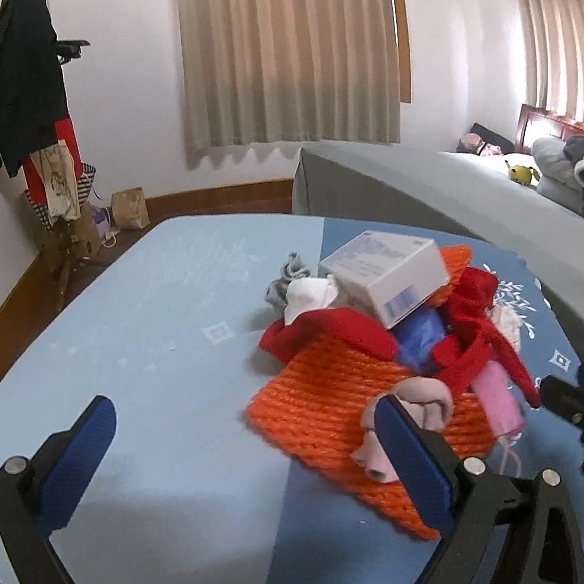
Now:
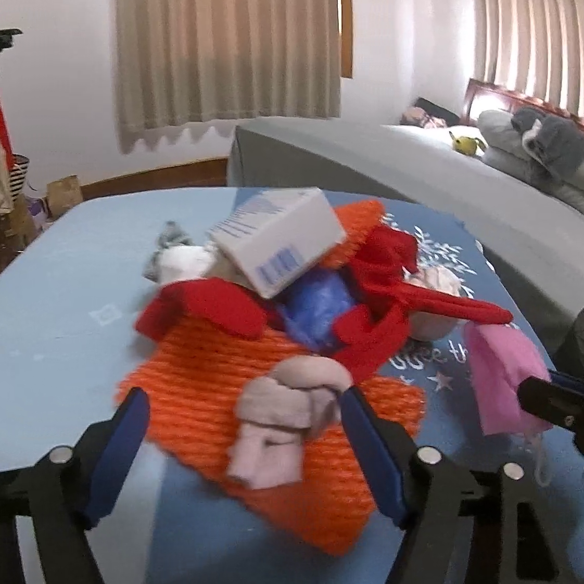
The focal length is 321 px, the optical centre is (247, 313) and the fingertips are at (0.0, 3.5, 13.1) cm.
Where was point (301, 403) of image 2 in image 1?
[417, 415]
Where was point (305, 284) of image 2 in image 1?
[412, 317]
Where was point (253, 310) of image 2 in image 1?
[385, 338]
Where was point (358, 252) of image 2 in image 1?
[453, 292]
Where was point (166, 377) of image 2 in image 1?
[294, 392]
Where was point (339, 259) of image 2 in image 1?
[441, 298]
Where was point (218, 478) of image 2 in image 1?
[340, 477]
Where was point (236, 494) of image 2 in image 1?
[353, 491]
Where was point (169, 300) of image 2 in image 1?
[307, 325]
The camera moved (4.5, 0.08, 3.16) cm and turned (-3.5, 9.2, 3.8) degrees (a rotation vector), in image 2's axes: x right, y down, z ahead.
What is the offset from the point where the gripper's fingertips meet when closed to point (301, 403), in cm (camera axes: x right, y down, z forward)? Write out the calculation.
In image 1: (417, 415)
Lens distortion: too large to triangulate
Estimated depth ≈ 12.5 cm
Right of the camera ≈ 2.2 cm
Down from the camera ≈ 3.7 cm
From the fingertips = (right, down, depth) − fingertips = (2.2, 3.7, 12.5) − (0.0, 3.5, 13.1) = (2.2, 0.2, -0.6) cm
Between the fingers? maybe
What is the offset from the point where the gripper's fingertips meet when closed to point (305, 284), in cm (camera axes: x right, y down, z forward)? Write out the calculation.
In image 1: (412, 317)
Lens distortion: too large to triangulate
Estimated depth ≈ 18.0 cm
Right of the camera = (x − centre x) × depth ÷ focal length = (305 − 247) × 18.0 ÷ 321 = 3.3 cm
Down from the camera = (y − centre y) × depth ÷ focal length = (284 − 313) × 18.0 ÷ 321 = -1.6 cm
From the fingertips = (right, down, depth) − fingertips = (3.3, -1.6, 18.0) − (0.0, 3.5, 13.1) = (3.3, -5.1, 4.9) cm
Between the fingers? no
